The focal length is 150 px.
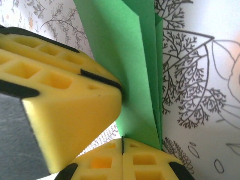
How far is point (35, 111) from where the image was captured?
4.2 cm

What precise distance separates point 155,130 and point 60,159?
44 mm

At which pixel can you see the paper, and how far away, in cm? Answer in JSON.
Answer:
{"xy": [127, 56], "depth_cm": 6.6}

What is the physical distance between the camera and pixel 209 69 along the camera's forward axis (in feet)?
0.193

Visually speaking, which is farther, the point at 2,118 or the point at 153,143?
the point at 153,143

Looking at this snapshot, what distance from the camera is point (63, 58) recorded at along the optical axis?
0.243 feet

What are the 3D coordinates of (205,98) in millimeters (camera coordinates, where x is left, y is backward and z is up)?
(-35, -61, -4)

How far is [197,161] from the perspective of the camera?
6.6cm

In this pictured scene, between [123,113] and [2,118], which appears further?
[123,113]

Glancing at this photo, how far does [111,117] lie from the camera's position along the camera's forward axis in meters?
0.068

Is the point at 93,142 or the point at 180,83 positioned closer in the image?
the point at 180,83

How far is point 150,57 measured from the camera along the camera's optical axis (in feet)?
0.216

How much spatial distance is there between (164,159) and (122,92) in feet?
0.124

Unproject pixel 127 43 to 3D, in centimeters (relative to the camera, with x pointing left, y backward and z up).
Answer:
(-0.3, -6.3, 2.0)

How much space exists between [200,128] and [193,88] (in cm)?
1.8

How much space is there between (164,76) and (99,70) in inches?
1.31

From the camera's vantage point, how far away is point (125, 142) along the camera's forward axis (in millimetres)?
82

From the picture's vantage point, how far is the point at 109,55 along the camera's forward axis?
78 mm
